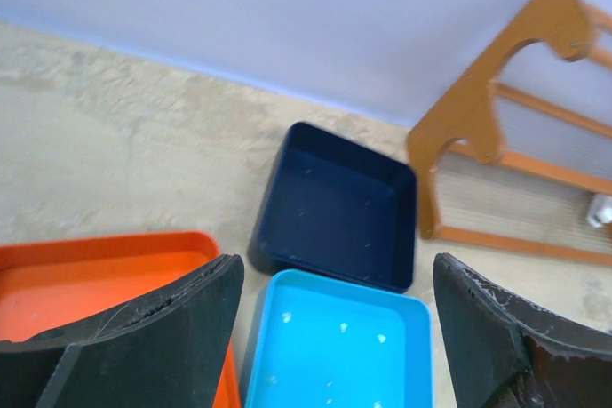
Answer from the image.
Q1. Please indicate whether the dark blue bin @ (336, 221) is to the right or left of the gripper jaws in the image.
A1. Left.

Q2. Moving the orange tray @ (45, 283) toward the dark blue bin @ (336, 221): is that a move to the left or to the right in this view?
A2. Right.

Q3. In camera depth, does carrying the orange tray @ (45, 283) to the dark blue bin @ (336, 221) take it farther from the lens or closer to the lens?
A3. Farther.

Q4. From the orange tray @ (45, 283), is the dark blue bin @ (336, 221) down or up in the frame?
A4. Up.

